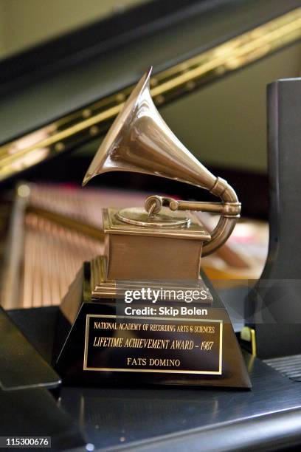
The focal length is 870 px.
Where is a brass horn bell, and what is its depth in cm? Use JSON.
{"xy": [161, 159], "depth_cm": 68.4}
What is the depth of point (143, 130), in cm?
67.8
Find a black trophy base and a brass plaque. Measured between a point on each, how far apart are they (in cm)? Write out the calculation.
Black trophy base: pixel (146, 342), depth ~ 65.9 cm
Brass plaque: pixel (153, 345), depth ~ 65.9 cm
Gap in the image plane ~ 0.6 cm
Depth gap = 65.9 - 65.9 = 0.0 cm
Distance = sqrt(gap in the image plane**2 + depth gap**2) = sqrt(0.6**2 + 0.0**2) = 0.6 cm
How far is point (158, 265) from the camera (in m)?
0.67
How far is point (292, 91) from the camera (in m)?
0.72
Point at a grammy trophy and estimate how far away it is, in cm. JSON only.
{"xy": [150, 271], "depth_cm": 67.4}
